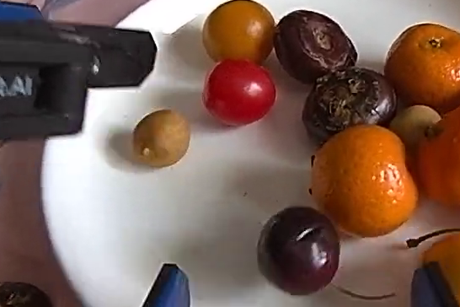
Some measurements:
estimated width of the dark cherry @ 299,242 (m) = 0.027
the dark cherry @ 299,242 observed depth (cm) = 16.5
